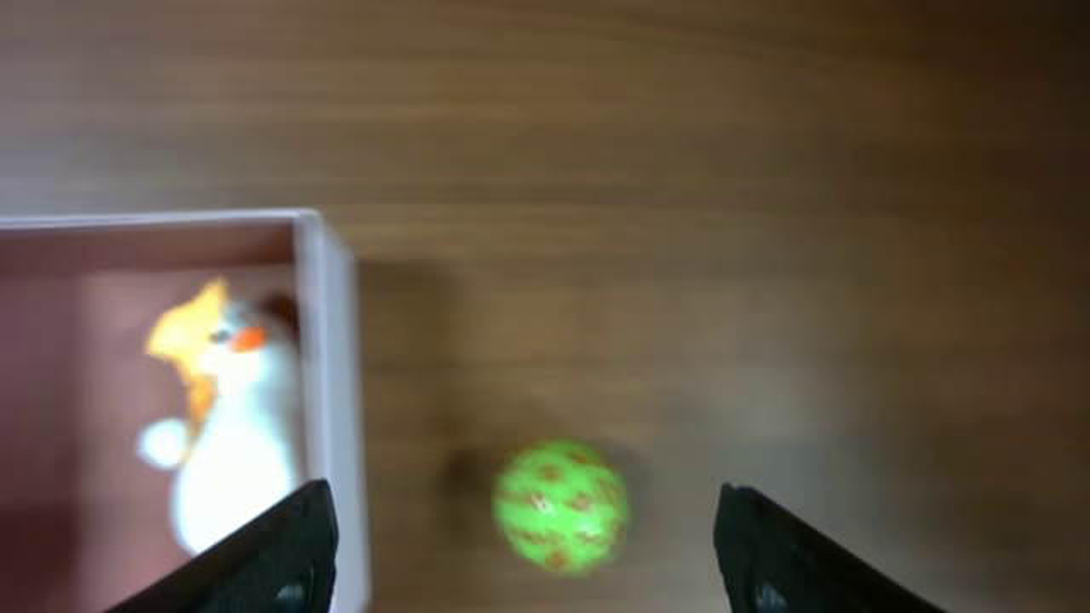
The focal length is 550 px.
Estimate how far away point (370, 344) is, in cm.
32.0
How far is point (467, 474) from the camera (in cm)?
31.8
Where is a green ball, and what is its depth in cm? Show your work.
Location: (562, 496)
Edges: (514, 459), (611, 555)
Size in pixels = √((611 − 514)² + (555 − 459)²) = 136 px
True size ≈ 6.6 cm
Depth = focal length × true size ÷ size in pixels = 550 × 6.6 ÷ 136 = 26.7 cm
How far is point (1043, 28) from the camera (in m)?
0.42
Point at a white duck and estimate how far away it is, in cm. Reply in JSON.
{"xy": [240, 470], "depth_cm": 23.4}
